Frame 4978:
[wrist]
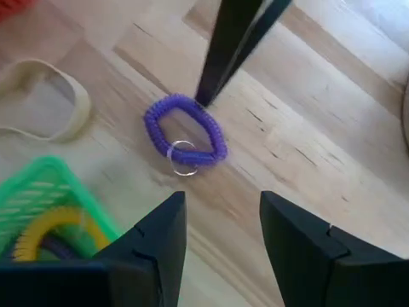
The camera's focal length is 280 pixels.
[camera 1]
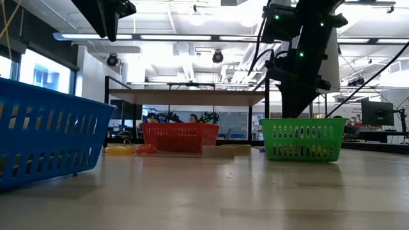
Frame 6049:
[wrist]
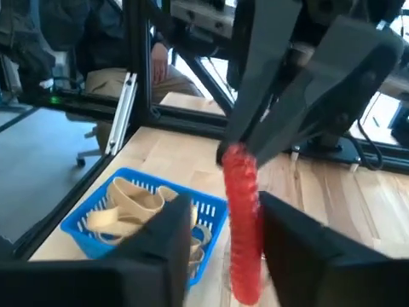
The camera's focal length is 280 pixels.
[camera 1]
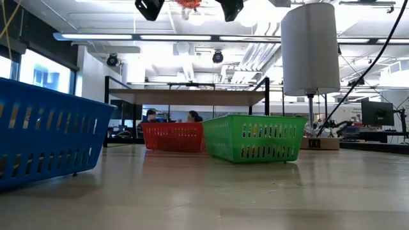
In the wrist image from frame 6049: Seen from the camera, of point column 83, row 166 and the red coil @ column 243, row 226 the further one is point column 83, row 166.
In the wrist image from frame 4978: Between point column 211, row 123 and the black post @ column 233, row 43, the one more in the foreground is the black post @ column 233, row 43.
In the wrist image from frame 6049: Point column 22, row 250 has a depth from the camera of 0.31m.
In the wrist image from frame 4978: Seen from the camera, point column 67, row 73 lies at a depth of 0.18m.
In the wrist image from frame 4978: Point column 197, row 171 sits 0.18m from the camera.
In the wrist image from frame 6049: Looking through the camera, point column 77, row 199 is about 0.39m away.
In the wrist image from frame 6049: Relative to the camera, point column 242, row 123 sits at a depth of 0.11m.
